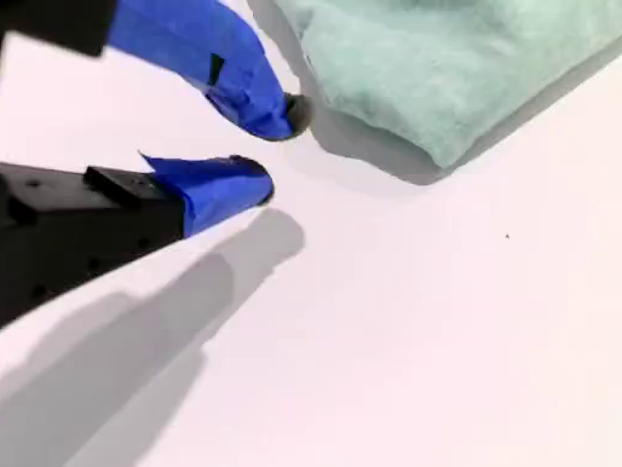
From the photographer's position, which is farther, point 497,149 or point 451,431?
point 497,149

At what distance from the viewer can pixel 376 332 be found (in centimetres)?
13.5

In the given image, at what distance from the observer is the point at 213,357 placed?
145 millimetres

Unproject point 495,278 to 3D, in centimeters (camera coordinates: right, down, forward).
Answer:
(4.8, 1.3, 13.5)

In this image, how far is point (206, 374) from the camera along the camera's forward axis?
0.14 metres

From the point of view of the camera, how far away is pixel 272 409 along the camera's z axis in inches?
5.17

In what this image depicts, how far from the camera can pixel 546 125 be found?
0.16 m

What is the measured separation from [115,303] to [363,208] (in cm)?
8.4

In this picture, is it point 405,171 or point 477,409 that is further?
point 405,171

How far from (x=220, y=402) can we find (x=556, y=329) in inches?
3.29

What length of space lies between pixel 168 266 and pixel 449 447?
0.10 metres

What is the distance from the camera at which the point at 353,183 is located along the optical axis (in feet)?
0.56

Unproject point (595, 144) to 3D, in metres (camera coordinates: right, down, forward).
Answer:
(0.083, -0.029, 0.151)

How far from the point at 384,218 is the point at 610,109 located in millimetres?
78

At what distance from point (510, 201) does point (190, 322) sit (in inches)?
3.91

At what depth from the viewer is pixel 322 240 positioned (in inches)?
6.25

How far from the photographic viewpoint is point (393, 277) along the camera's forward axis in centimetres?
14.4

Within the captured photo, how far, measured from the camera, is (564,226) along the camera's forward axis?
13.8 centimetres

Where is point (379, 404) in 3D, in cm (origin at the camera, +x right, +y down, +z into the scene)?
(1.6, 4.3, 12.4)

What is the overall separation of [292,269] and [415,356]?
4.6 centimetres

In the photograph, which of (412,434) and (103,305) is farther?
(103,305)
